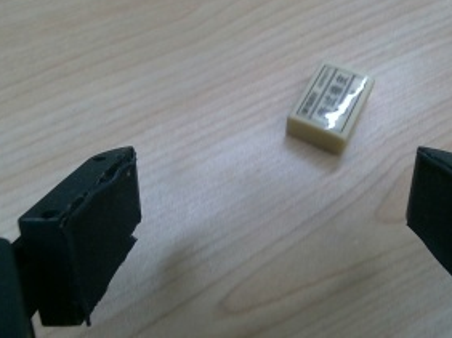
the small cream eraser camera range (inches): 5
